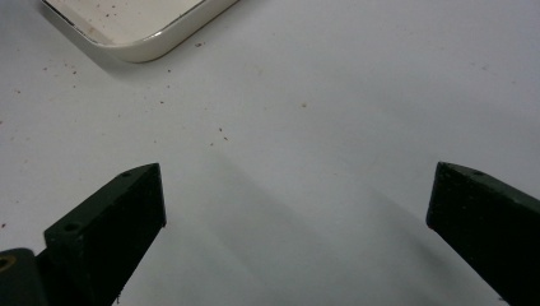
Estimate the distance that separates point (x=359, y=152) and point (x=129, y=28). In millimetres, please.
=> 164
Which is closest to the camera between point (x=222, y=171) and point (x=279, y=87)?
=> point (x=222, y=171)
Does the gap between the lens and point (x=139, y=109) exceed 360 mm?
=> no
How far away from the viewer does point (x=359, y=152) sit (millimetres)?
=> 128
